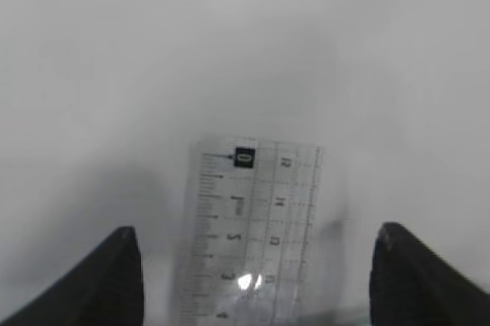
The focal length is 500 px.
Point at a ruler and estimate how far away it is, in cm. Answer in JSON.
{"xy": [254, 186], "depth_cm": 13.6}
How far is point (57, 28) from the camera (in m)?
0.125
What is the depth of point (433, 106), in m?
0.144
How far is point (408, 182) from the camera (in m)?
0.145
